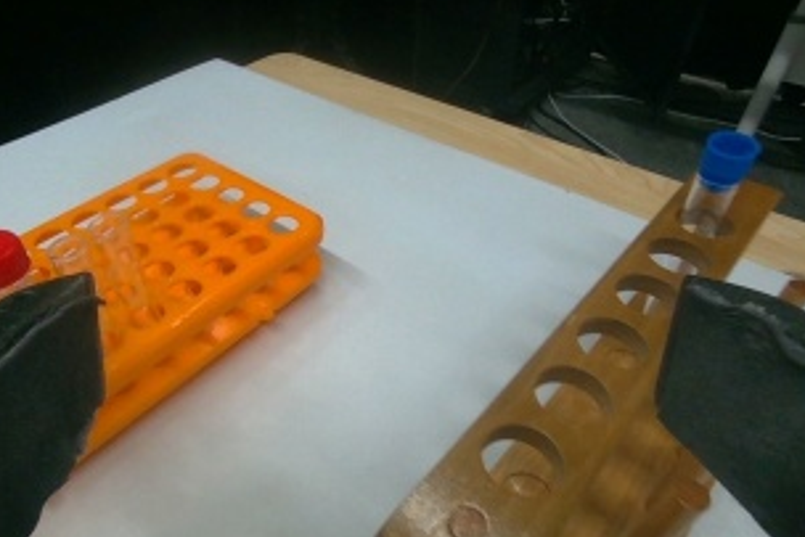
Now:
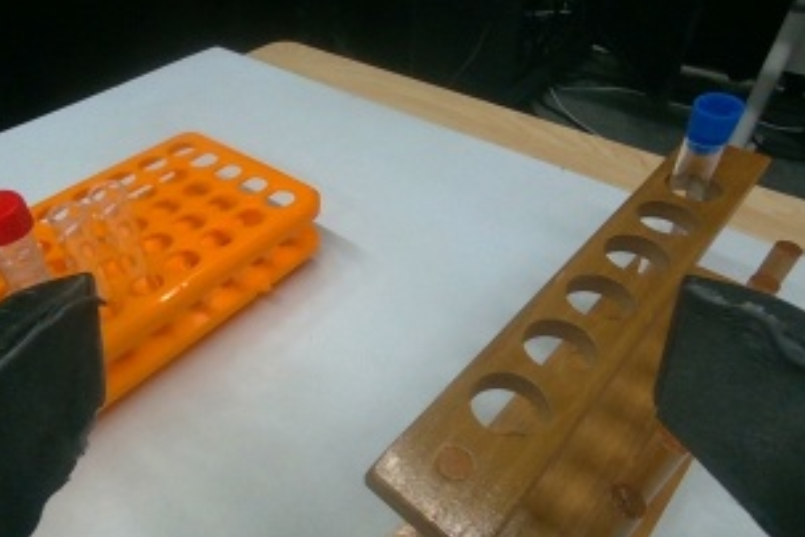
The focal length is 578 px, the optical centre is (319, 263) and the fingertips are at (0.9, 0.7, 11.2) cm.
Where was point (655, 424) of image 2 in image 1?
[666, 466]
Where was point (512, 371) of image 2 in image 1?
[525, 423]
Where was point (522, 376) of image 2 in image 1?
[536, 429]
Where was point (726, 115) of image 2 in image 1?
[741, 154]
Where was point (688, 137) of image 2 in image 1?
[700, 173]
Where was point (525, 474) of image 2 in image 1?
out of view
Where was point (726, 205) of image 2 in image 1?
[738, 242]
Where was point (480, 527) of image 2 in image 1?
out of view
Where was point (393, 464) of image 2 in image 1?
[404, 522]
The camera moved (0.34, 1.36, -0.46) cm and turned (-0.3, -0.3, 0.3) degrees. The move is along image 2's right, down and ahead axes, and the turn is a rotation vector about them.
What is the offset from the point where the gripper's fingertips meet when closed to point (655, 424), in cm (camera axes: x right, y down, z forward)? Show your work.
Same point in image 1: (666, 466)
Lens distortion: small
With the camera's turn undone = (666, 466) rotated by (0.3, 0.3, -0.3) degrees = (671, 461)
Shift in y = 461 - 424 = 37 px
Pixels from centre = 461 - 263 = 198 px
Depth = (focal length · move down - pixels from centre · move ahead) / shift = (578 · 1.36 - 198 · (-0.46)) / 37 = (786.08 - (-91.08)) / 37 = 877.16 / 37 = 23.7 cm
Right of the camera ≈ 13.9 cm
Down from the camera ≈ 6.7 cm
From the fingertips = (right, down, depth) - fingertips = (13.9, 6.7, 23.7) - (0.9, 0.7, 11.2) = (13.0, 6.0, 12.5) cm
Between the fingers? no
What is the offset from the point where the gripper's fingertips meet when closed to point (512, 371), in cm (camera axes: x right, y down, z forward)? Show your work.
Same point in image 1: (525, 423)
Lens distortion: small
With the camera's turn undone = (525, 423) rotated by (0.3, 0.3, -0.3) degrees = (529, 419)
Shift in y = 419 - 371 = 48 px
Pixels from centre = 419 - 263 = 156 px
Depth = (focal length · move down - pixels from centre · move ahead) / shift = (578 · 1.36 - 156 · (-0.46)) / 48 = (786.08 - (-71.76)) / 48 = 857.84 / 48 = 17.9 cm
Right of the camera = (x - centre x) · depth / focal length = (512 - 319) · 17.9 / 578 = 6.0 cm
Down from the camera = (y - centre y) · depth / focal length = (371 - 263) · 17.9 / 578 = 3.3 cm
From the fingertips = (right, down, depth) - fingertips = (6.0, 3.3, 17.9) - (0.9, 0.7, 11.2) = (5.1, 2.6, 6.7) cm
Between the fingers? no
